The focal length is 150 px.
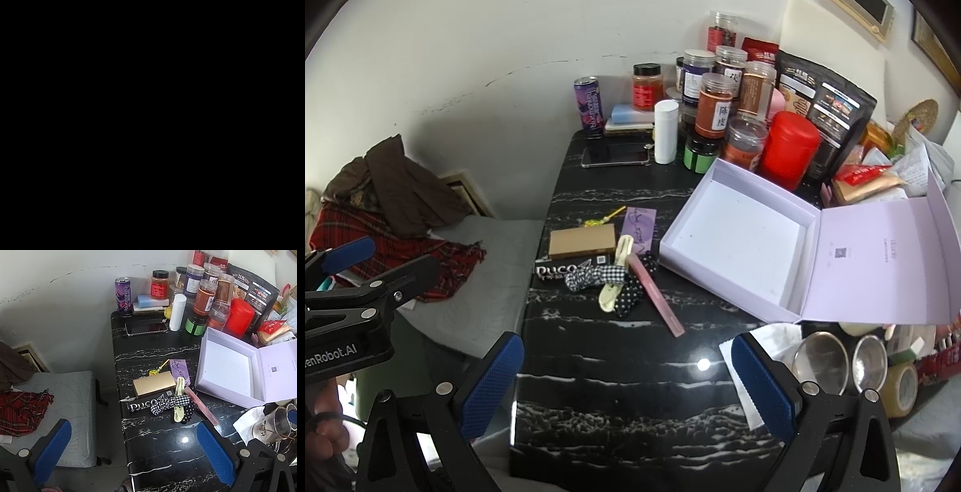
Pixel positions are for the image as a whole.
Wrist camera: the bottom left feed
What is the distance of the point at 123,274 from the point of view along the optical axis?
0.473 m

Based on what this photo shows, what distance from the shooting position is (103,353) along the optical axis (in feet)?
2.598

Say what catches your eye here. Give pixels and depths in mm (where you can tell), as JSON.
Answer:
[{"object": "checked hair tie", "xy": [168, 404]}, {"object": "gold box", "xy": [154, 383], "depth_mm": 370}, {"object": "purple card", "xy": [179, 368], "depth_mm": 427}, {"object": "pink stick", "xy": [201, 405], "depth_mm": 357}, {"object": "black carton", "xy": [148, 404], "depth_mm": 356}]

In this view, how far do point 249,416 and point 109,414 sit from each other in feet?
3.109

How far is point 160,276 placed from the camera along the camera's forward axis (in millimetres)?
461

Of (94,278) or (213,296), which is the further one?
(94,278)

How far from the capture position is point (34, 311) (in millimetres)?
473

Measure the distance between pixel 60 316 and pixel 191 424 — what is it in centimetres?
63.4

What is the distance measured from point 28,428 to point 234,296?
1.057m

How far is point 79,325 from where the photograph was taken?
24.13 inches

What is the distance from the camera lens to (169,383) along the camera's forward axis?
0.374 meters

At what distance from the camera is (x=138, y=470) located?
28.6 cm

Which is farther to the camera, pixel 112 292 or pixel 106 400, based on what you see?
pixel 106 400

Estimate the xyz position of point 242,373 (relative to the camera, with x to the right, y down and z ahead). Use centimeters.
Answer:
(32.3, 0.8, 45.2)

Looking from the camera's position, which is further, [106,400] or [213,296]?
[106,400]

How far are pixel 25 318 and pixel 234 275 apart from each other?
0.905 m

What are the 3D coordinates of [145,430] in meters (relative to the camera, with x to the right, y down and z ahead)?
(-0.006, 0.140, 0.340)

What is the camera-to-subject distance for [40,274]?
363 millimetres
